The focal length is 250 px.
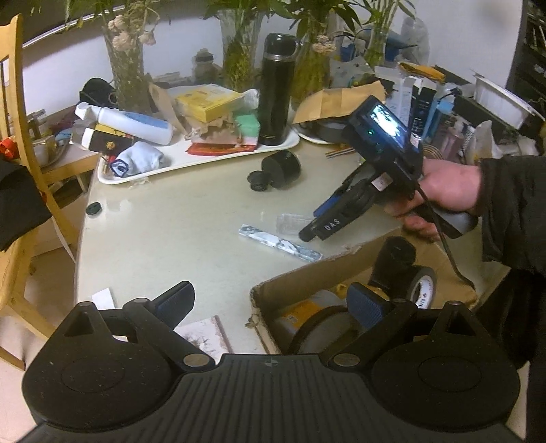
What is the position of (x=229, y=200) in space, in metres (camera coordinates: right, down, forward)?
(-0.066, -0.042, 0.403)

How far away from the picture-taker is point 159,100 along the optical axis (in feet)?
1.474

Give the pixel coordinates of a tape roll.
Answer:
[423, 286]

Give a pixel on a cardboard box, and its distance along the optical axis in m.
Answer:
(307, 283), 0.260 m

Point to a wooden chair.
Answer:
(29,153)

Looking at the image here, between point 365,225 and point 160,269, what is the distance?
0.314 m

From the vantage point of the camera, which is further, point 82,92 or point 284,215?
point 82,92

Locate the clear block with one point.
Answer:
(290, 223)

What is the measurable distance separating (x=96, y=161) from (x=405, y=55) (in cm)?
146.4

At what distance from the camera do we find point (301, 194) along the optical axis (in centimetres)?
42.9

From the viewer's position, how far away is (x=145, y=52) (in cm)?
75.5

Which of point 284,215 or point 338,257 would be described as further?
point 284,215

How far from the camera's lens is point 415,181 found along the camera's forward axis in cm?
20.1

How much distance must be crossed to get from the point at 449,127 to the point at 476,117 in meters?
0.132

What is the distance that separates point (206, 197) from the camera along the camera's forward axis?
0.403 metres

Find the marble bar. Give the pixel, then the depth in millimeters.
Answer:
(280, 244), 338 millimeters

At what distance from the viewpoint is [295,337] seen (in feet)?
0.652

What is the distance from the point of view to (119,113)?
414mm

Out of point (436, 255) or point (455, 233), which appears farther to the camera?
point (436, 255)

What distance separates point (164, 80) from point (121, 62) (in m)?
0.447

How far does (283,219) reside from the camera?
15.06 inches

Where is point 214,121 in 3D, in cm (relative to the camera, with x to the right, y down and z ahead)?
(-10.4, -19.4, 43.1)
